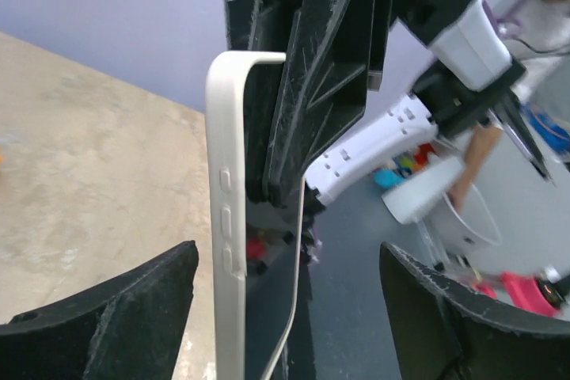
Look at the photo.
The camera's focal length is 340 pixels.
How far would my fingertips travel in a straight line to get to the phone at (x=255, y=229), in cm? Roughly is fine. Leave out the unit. 4
